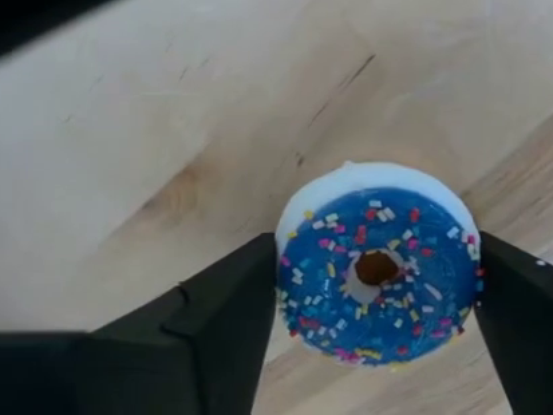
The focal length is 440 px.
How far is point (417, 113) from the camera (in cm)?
10.3
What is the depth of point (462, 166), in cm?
10.8
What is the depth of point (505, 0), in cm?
9.2
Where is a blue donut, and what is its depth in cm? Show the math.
Position in the image: (388, 220)
Opposite edges: (279, 276), (480, 276)
Span in pixels = 480 - 279 = 201 px
Physical span ~ 4.4 cm
Distance = focal length * physical span / span in pixels = 440 * 4.4 / 201 = 9.6 cm
